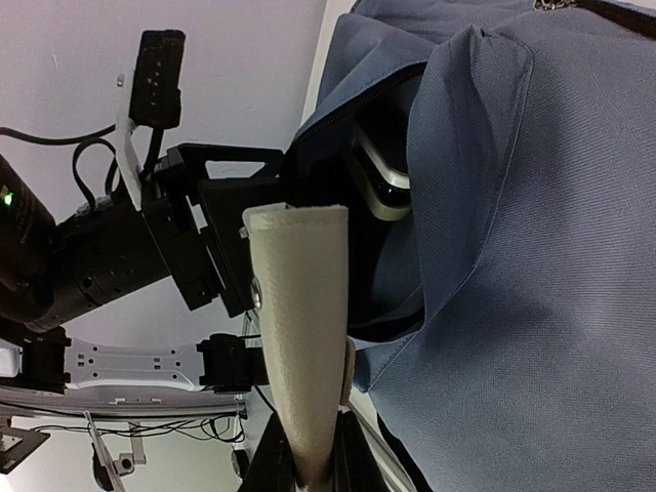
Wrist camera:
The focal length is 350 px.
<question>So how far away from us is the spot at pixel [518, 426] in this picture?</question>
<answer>The spot at pixel [518, 426] has a depth from the camera of 13.2 centimetres.</answer>
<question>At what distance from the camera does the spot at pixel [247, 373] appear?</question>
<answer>The distance between the lens and the spot at pixel [247, 373] is 48.7 centimetres.</answer>
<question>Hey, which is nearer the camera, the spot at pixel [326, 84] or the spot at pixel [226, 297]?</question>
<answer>In this photo, of the spot at pixel [326, 84] and the spot at pixel [226, 297], the one closer to the camera is the spot at pixel [226, 297].</answer>
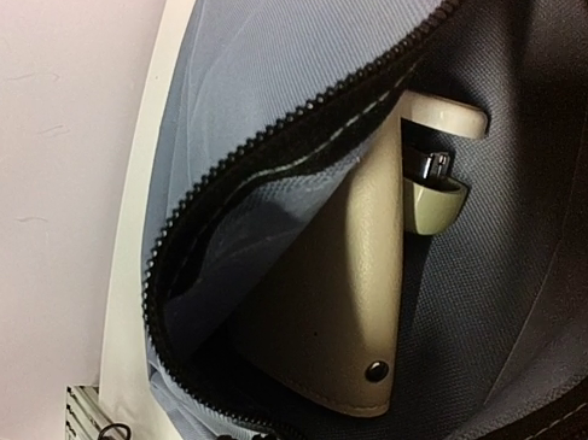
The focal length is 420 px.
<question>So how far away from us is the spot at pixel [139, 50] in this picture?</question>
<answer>The spot at pixel [139, 50] has a depth from the camera of 50.3 centimetres.</answer>
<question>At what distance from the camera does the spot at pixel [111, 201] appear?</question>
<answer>The distance between the lens and the spot at pixel [111, 201] is 49.5 centimetres.</answer>
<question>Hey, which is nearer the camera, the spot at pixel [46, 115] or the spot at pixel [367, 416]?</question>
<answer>In this photo, of the spot at pixel [46, 115] and the spot at pixel [367, 416], the one closer to the camera is the spot at pixel [367, 416].</answer>
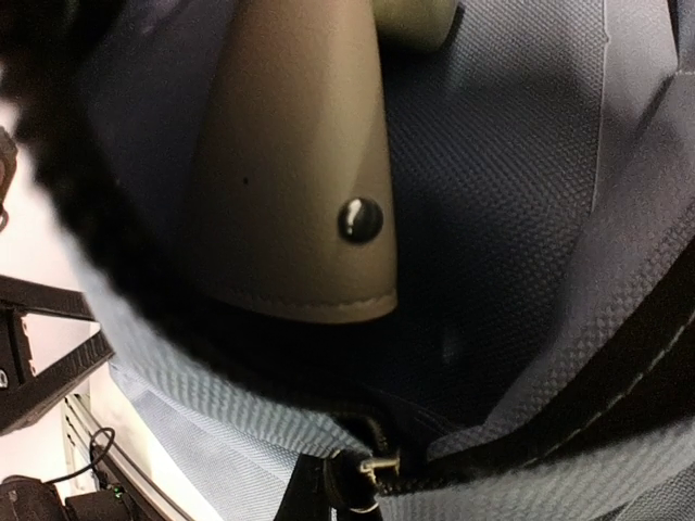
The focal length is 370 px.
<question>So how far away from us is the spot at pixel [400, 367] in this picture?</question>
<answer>The spot at pixel [400, 367] has a depth from the camera of 9.6 centimetres.</answer>
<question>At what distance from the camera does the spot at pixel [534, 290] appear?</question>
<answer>The distance between the lens and the spot at pixel [534, 290] is 8.2 centimetres.</answer>
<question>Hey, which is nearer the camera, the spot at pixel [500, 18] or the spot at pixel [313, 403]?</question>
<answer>In this photo, of the spot at pixel [500, 18] and the spot at pixel [313, 403], the one closer to the camera is the spot at pixel [313, 403].</answer>
